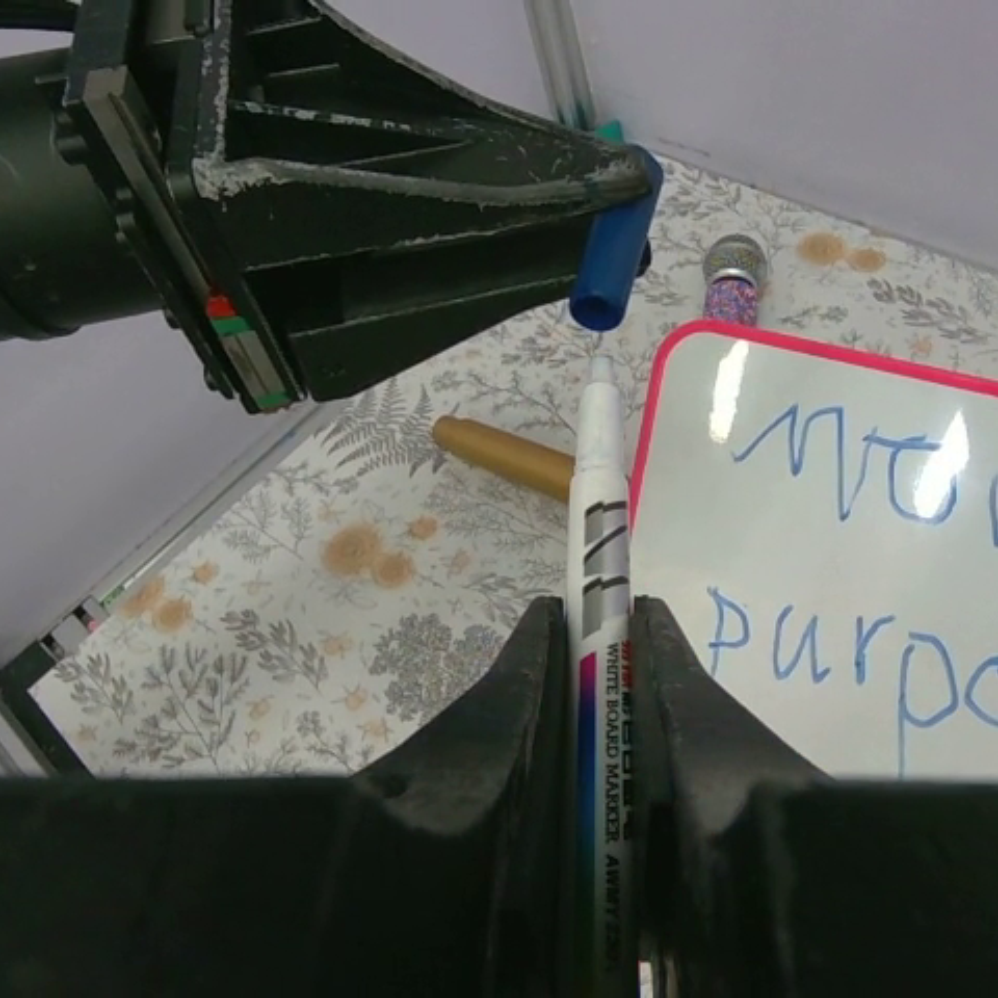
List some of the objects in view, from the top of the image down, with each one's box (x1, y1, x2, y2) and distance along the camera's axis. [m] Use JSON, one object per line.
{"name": "purple glitter bottle", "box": [703, 235, 767, 326], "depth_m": 0.693}
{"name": "brown wooden handle", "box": [432, 416, 574, 503], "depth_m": 0.634}

